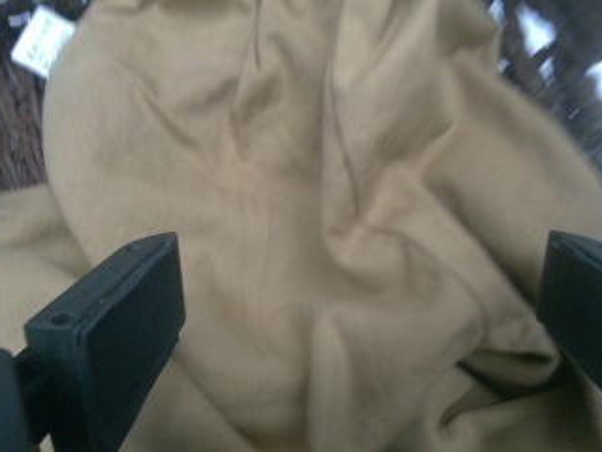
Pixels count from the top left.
Q1. Does the point at (40,149) appear deeper in the image than the tan cloth seen at (324,206)?
A1. Yes.

Q2. Does the point at (315,213) appear deeper in the image than the point at (380,279)?
A2. Yes.

Q3. Does the point at (91,80) appear deeper in the image than the point at (382,98)?
A3. Yes.

Q4. Give me the depth of the point at (296,104).
A4. About 15.4 centimetres.

Q5. Tell me the distance from the viewpoint to the point at (87,181).
A5. About 14.1 centimetres.

Q6. Tell me the distance between the tan cloth seen at (324,206) and the point at (40,149).
A6. About 13.2 centimetres.

